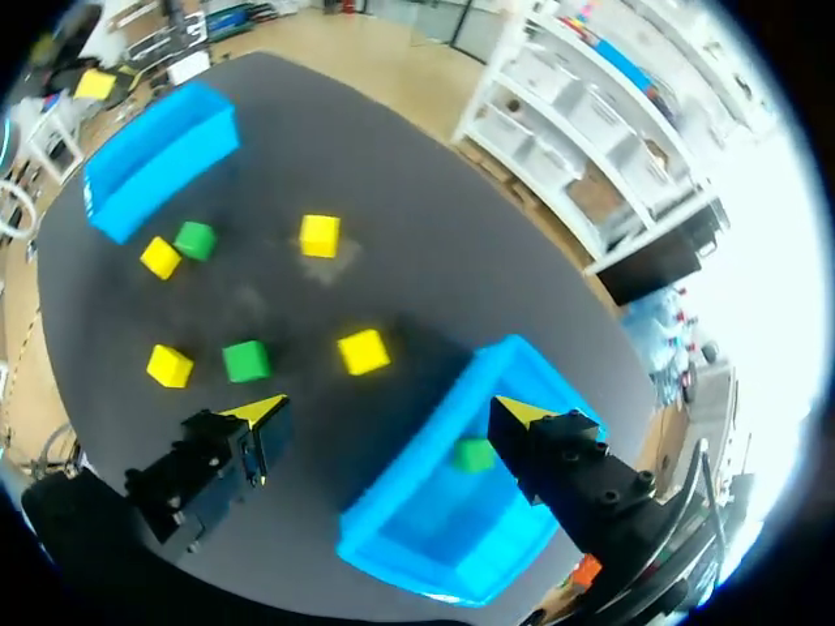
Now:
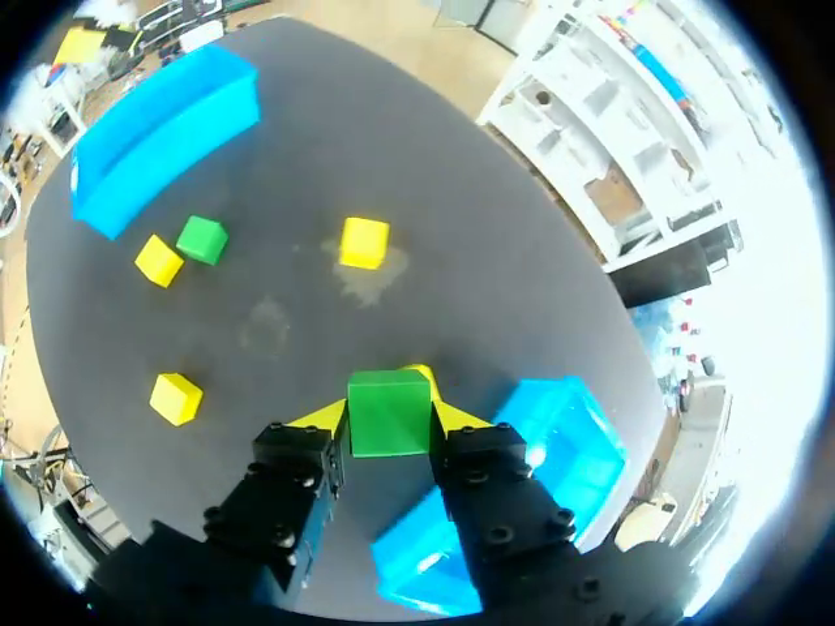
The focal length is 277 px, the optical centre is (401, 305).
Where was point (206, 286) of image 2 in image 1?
[199, 278]
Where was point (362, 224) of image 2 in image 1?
[317, 220]
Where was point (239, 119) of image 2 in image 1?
[222, 145]
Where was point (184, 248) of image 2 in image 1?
[181, 248]
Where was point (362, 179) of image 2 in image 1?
[325, 187]
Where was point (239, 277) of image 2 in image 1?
[225, 269]
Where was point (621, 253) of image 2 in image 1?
[608, 251]
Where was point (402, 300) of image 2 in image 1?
[358, 281]
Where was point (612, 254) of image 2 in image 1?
[599, 254]
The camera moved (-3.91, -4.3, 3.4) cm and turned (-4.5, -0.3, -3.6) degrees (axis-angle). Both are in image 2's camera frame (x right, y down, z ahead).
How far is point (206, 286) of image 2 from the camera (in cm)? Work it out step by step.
In image 1: (199, 278)
Lens distortion: too large to triangulate
Depth by eye ≈ 19.4 cm
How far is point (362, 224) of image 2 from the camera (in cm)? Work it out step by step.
In image 1: (317, 220)
Lens distortion: small
With the camera's turn undone = (317, 220) rotated by (4.5, 0.3, 3.6) degrees = (323, 190)
Parallax in x = 323 - 362 = -39 px
Pixels from centre = 323 - 401 = -78 px
Depth = (focal length · move right - pixels from centre · move ahead) / parallax = (277 · (-3.91) - (-78) · 3.4) / (-39) = (-1083.07 - (-265.2)) / (-39) = -817.87 / (-39) = 21.0 cm
